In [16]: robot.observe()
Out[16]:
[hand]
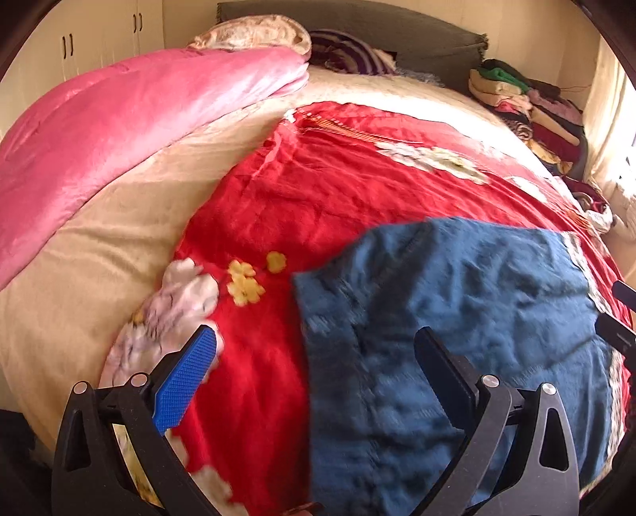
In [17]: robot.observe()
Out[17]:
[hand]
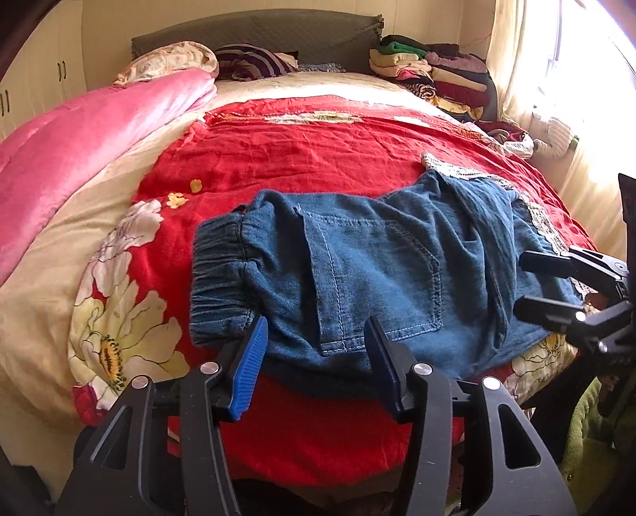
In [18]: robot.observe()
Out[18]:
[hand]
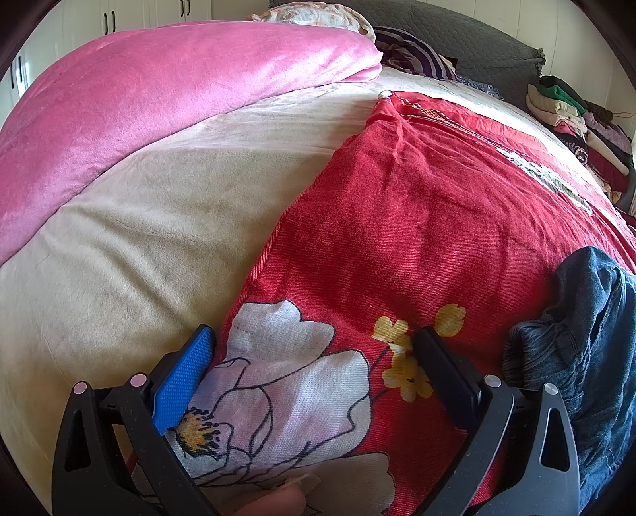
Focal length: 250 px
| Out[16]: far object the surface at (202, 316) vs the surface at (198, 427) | The surface at (202, 316). |
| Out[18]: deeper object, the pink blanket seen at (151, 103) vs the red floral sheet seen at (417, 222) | The pink blanket. |
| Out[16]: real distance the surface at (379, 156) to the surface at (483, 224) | 16.8 cm. |
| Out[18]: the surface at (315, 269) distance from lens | 10.6 cm. |
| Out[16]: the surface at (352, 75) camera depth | 93.7 cm. |
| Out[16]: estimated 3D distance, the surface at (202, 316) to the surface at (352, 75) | 126.5 cm. |
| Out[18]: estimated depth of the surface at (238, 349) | 8.2 cm. |
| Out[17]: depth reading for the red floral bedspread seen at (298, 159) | 30.9 cm. |
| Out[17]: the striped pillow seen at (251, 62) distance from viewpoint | 105.6 cm. |
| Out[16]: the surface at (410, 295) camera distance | 15.6 cm. |
